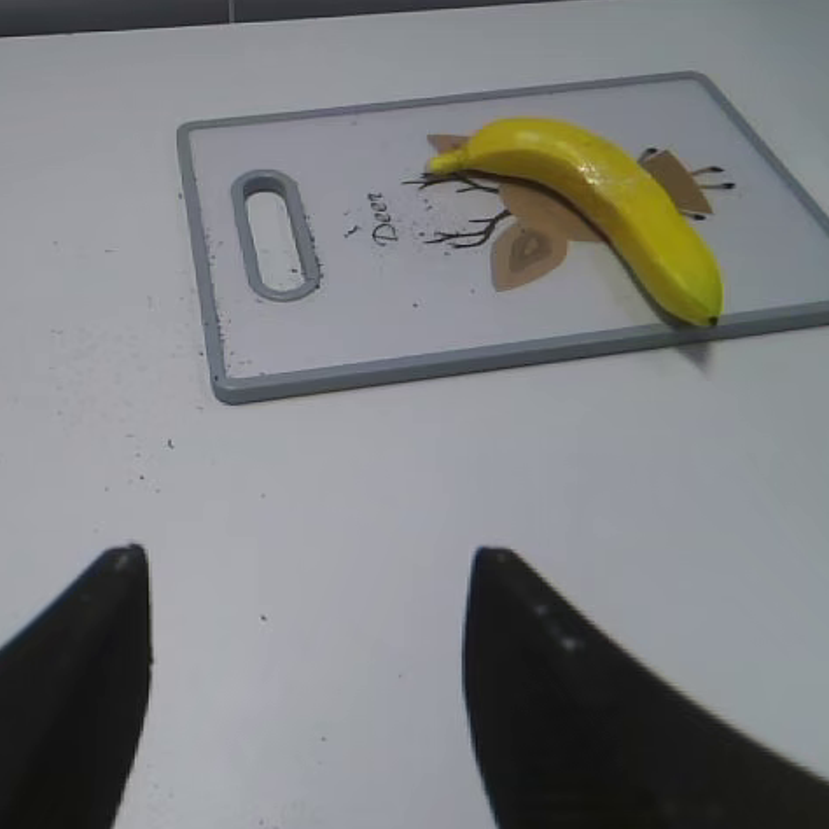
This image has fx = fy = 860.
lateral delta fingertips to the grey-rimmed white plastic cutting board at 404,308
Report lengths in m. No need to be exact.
0.06 to the right

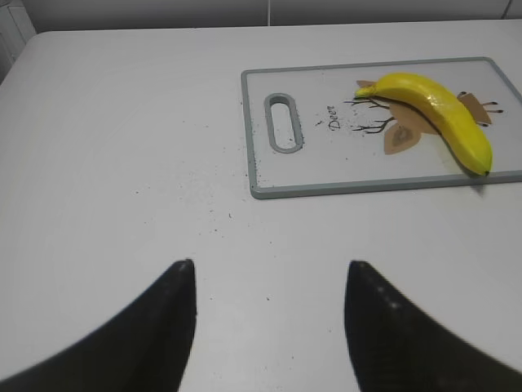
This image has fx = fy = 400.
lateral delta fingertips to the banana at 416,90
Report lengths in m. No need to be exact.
0.18 to the right

